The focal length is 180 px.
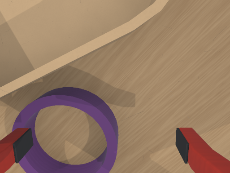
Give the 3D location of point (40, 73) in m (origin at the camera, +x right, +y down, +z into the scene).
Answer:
(-0.032, -0.006, 0.077)

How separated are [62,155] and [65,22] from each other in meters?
0.133

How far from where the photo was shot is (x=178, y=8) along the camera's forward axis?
0.477ft

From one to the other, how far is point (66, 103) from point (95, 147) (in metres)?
0.064

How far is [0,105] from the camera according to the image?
179 mm

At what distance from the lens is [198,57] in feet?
0.508

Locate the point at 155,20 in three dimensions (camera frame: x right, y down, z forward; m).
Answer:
(0.034, -0.056, 0.149)

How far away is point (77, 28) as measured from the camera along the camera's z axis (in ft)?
0.498

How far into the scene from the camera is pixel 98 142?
0.183 metres

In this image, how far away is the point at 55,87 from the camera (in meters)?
0.170

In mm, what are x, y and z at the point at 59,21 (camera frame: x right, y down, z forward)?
(-47, -55, 151)

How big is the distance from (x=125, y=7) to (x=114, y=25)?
0.017 metres

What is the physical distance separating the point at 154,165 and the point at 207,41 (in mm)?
131

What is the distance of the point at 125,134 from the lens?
179mm

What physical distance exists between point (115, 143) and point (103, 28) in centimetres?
9.9

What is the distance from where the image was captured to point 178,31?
150 mm

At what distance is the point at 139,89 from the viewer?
16.6cm
